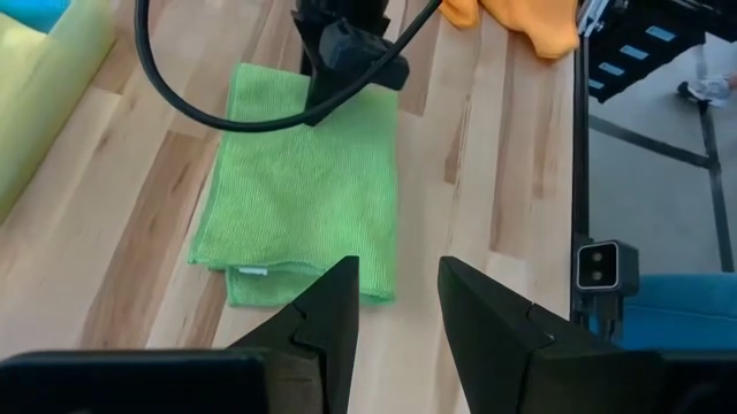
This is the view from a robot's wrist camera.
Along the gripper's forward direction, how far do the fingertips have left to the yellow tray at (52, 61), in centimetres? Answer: 18.3 centimetres ahead.
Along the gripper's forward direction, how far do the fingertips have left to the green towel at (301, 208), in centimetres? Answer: 19.6 centimetres ahead.
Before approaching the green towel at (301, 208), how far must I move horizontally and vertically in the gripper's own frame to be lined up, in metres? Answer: It's 0.069 metres left and 0.049 metres down.
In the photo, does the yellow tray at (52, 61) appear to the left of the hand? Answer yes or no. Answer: Yes.
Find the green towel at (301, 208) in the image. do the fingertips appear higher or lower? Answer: The fingertips are lower in the image.
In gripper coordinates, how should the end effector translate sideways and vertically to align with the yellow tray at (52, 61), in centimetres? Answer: Go 23.6 centimetres left and 6.6 centimetres up.
